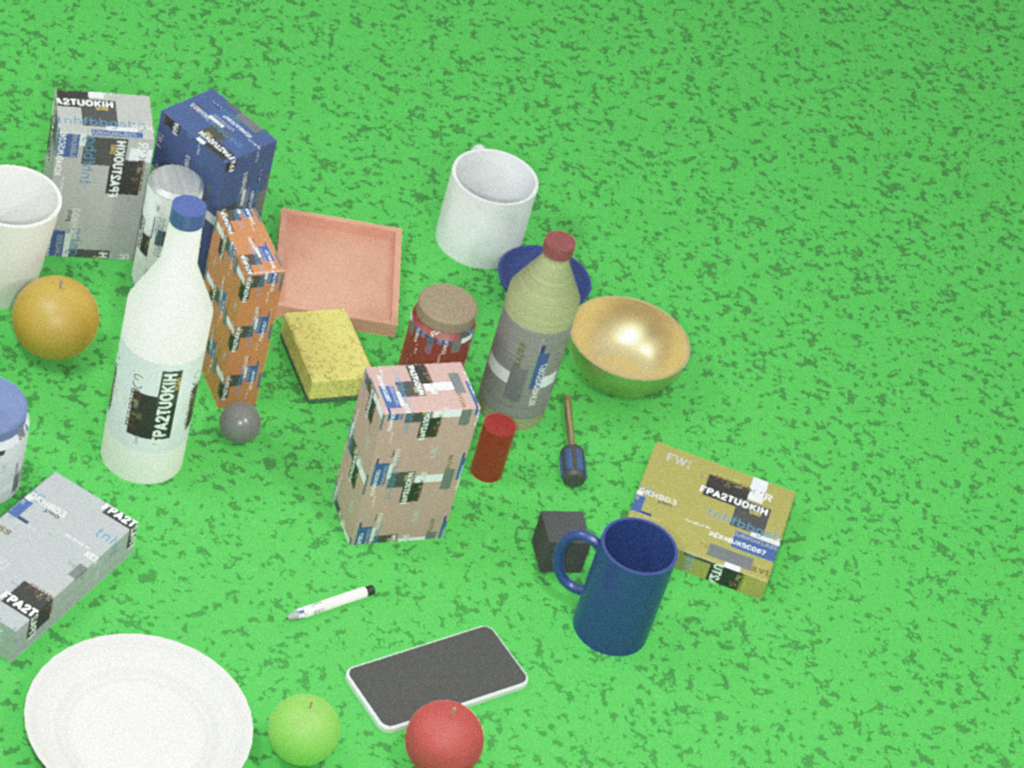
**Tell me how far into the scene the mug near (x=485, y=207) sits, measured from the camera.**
About 2.89 m from the camera.

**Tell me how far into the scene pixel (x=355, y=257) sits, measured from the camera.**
About 2.91 m from the camera.

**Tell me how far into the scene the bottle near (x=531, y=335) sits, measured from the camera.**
About 2.69 m from the camera.

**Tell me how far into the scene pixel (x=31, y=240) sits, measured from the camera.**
About 2.67 m from the camera.

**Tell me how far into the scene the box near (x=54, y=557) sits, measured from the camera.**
About 2.46 m from the camera.

